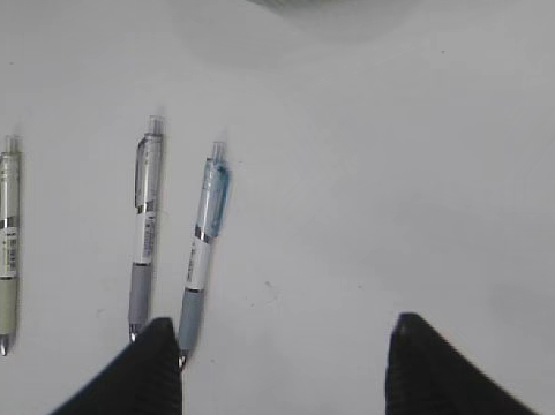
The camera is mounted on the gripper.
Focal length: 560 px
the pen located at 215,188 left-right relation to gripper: Left
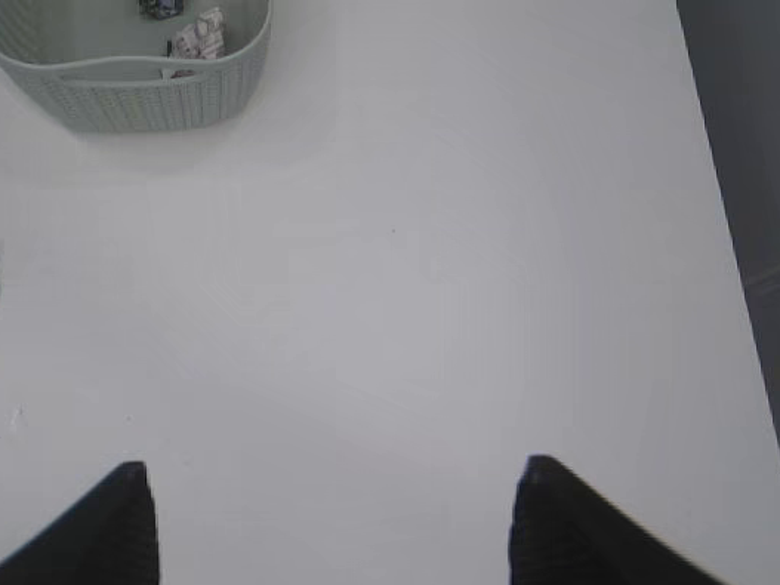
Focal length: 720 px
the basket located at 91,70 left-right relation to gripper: Left
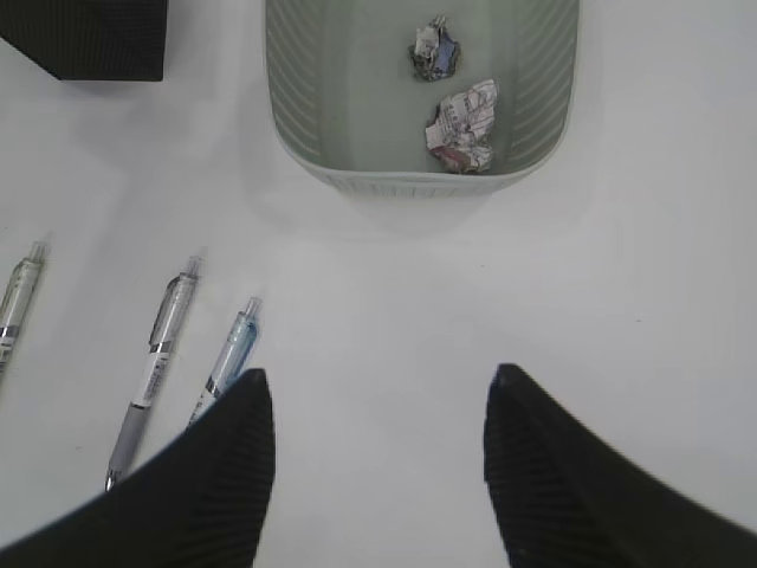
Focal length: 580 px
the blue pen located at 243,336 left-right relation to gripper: Left
